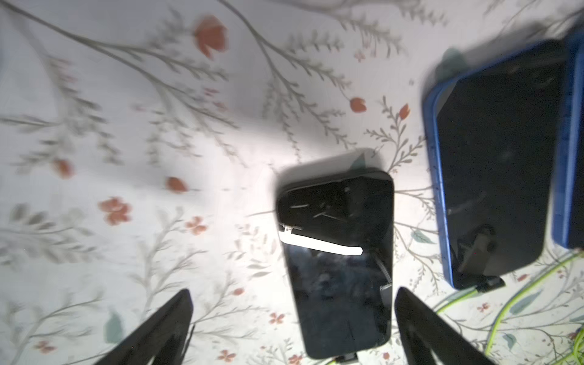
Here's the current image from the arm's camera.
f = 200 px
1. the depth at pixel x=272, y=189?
12.3 cm.
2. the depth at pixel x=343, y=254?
13.5 cm.
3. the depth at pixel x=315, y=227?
12.6 cm.
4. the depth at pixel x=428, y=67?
11.0 cm.
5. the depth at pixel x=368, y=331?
16.1 cm.
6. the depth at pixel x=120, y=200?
11.7 cm.
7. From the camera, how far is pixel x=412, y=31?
10.4 cm.
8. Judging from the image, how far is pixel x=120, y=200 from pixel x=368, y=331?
19.2 cm.
